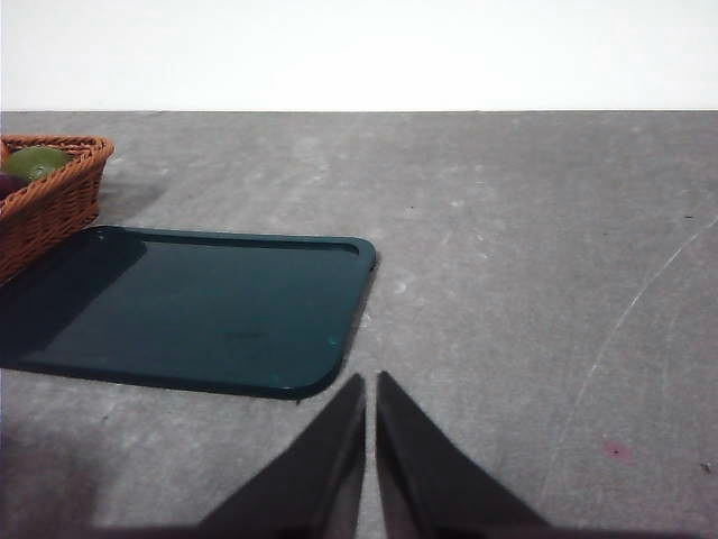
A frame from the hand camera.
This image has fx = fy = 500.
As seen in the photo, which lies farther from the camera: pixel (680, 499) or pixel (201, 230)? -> Pixel (201, 230).
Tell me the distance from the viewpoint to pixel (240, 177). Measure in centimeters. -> 54.0 cm.
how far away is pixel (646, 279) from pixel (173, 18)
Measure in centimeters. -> 66.7 cm.
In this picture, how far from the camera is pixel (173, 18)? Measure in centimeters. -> 69.1 cm.
